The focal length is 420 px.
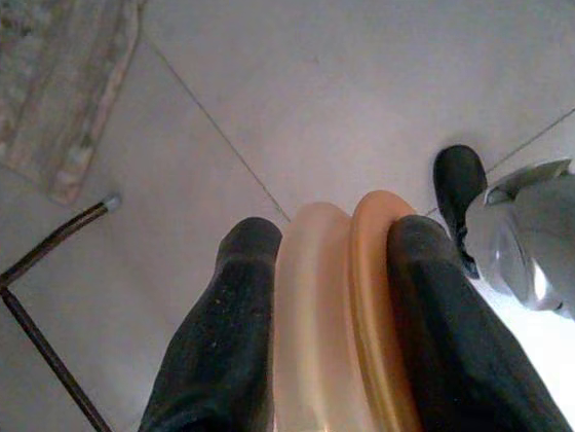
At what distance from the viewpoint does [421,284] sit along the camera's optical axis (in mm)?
70

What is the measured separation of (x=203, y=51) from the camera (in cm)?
64.8

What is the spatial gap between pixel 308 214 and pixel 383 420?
5.1 cm

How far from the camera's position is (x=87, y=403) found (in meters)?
0.670

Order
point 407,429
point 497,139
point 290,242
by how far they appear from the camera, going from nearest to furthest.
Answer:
point 407,429 < point 290,242 < point 497,139

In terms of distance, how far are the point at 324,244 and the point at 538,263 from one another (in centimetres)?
18.5

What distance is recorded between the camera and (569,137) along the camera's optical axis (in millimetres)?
543

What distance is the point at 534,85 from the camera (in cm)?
54.4

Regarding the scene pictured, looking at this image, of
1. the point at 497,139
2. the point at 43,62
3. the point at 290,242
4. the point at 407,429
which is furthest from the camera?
the point at 43,62

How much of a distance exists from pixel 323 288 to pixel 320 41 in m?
0.587

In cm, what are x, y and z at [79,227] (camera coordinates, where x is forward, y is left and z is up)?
(68.2, 33.5, -1.9)

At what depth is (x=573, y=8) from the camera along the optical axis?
524mm

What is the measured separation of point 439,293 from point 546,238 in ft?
0.588

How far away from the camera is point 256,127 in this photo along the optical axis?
25.18 inches

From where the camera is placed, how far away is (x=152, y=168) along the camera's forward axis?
0.691 metres

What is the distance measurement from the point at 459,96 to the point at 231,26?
34.7 centimetres

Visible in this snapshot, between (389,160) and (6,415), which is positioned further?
(6,415)

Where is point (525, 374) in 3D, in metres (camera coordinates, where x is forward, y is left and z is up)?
(0.056, -0.033, -0.022)

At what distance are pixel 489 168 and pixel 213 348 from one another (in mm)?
594

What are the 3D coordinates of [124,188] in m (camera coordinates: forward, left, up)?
(0.709, 0.272, 0.045)

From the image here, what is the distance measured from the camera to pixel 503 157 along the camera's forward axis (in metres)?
0.565

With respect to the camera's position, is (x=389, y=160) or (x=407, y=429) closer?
(x=407, y=429)

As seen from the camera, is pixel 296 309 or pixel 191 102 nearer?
pixel 296 309
